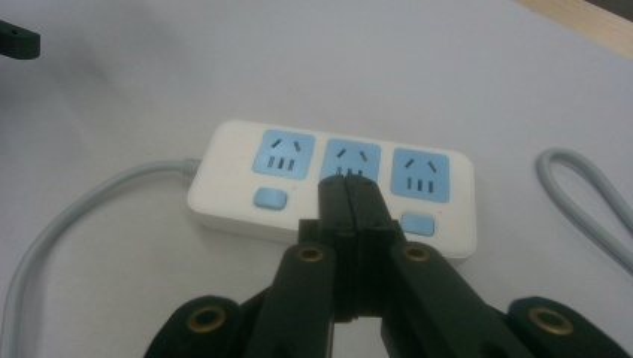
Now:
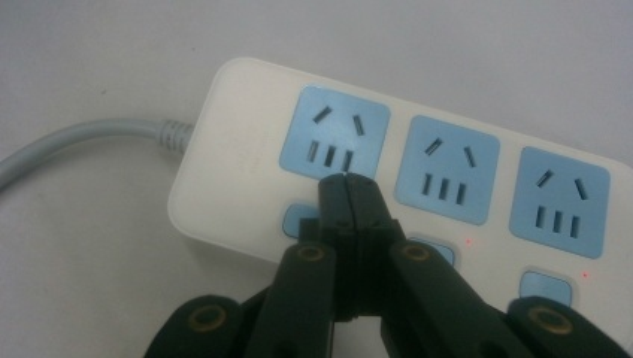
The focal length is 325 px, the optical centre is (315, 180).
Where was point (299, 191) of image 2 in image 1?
[263, 182]
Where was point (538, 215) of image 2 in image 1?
[408, 183]
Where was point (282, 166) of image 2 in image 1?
[254, 170]
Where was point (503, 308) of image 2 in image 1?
hidden
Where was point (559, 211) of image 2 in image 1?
[420, 179]
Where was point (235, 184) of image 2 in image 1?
[226, 182]
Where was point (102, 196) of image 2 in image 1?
[144, 212]
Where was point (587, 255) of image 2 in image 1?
[440, 201]
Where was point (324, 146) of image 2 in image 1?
[278, 159]
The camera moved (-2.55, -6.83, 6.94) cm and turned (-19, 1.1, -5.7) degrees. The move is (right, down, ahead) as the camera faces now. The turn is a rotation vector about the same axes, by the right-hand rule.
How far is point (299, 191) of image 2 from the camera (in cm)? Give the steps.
Match in image 1: (263, 182)
Lens distortion: small
With the camera's turn undone = (263, 182) rotated by (19, -1.1, 5.7) degrees = (259, 64)
Disparity in y = 64 - 191 = -127 px
Pixels from centre = 64 - 180 = -116 px
Depth = (focal length × move down - pixels from centre × move ahead) / disparity = (325 × (-6.83) - (-116) × 6.94) / (-127) = (-2219.75 - (-805.04)) / (-127) = -1414.71 / (-127) = 11.1 cm
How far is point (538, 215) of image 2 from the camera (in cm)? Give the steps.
Match in image 1: (408, 183)
Lens distortion: small
With the camera's turn undone = (408, 183) rotated by (19, -1.1, 5.7) degrees = (410, 82)
Disparity in y = 82 - 215 = -133 px
Pixels from centre = 82 - 180 = -98 px
Depth = (focal length × move down - pixels from centre × move ahead) / disparity = (325 × (-6.83) - (-98) × 6.94) / (-133) = (-2219.75 - (-680.12)) / (-133) = -1539.63 / (-133) = 11.6 cm
